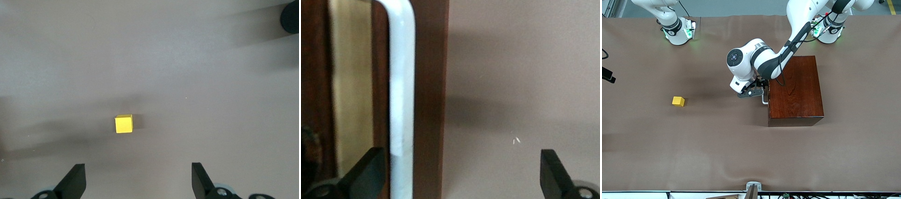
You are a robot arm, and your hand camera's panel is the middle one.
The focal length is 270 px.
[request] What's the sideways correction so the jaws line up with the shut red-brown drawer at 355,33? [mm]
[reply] Left 56 millimetres.
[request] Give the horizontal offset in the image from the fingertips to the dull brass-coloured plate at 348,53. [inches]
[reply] Left 2 inches.
